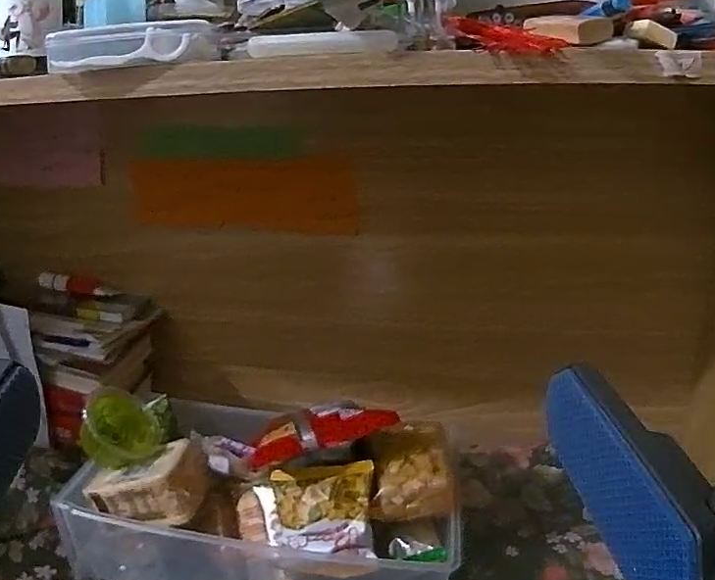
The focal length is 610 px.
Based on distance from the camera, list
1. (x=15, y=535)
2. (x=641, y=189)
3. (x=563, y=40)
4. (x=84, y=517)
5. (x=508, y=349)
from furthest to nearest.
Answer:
(x=508, y=349) → (x=641, y=189) → (x=15, y=535) → (x=84, y=517) → (x=563, y=40)

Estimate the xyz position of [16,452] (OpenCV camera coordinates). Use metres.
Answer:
(-0.059, 0.031, 0.092)

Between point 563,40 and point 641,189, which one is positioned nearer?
point 563,40

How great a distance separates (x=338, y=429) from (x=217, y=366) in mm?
239

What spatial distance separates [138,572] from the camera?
1.163 ft

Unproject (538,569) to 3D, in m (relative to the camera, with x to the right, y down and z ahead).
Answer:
(0.133, 0.204, 0.391)

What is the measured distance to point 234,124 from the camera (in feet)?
1.583

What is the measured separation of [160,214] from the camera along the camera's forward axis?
1.713 ft

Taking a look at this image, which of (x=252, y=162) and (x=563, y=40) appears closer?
(x=563, y=40)

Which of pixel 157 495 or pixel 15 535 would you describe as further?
pixel 15 535

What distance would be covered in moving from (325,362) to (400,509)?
21.1 cm

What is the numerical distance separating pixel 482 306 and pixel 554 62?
0.964 ft

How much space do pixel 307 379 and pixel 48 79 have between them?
36.2 centimetres

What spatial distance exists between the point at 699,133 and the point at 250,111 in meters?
0.374

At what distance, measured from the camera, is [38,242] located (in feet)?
1.812

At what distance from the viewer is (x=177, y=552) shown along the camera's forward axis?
0.338 m

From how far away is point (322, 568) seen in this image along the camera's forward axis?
1.073 feet

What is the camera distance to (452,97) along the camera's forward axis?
1.474 ft

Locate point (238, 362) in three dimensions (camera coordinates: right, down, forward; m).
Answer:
(-0.110, 0.070, 0.561)

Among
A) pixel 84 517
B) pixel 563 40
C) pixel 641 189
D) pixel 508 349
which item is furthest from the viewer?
pixel 508 349

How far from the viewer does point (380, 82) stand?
9.84 inches

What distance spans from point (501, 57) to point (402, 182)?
0.244 m

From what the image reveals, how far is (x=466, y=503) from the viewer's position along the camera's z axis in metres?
0.475
